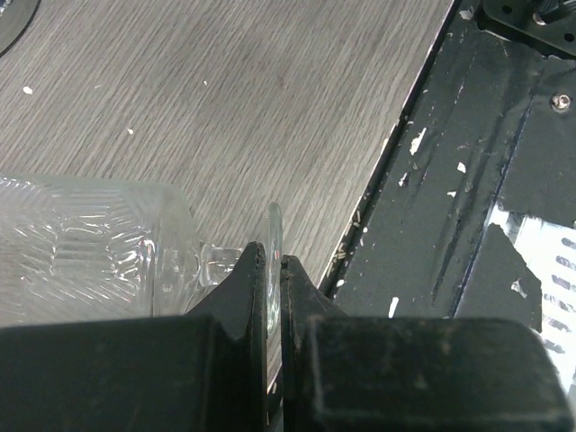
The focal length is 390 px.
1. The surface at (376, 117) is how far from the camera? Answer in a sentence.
The surface at (376, 117) sits about 0.223 m away.
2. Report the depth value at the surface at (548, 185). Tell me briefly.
Maybe 0.217 m.
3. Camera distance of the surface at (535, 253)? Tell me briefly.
0.208 m, roughly.
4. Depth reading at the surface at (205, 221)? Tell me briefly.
Approximately 0.203 m.
